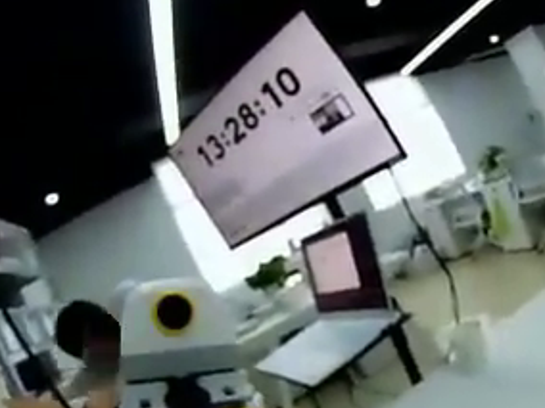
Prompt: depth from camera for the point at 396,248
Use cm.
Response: 505.4 cm

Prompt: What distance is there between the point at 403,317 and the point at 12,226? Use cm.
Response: 326.9 cm

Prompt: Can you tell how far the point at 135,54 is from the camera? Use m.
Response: 2.976 m

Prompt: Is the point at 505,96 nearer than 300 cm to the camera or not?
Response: No

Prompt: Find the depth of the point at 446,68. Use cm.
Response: 562.2 cm

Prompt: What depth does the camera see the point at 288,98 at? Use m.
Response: 0.834 m

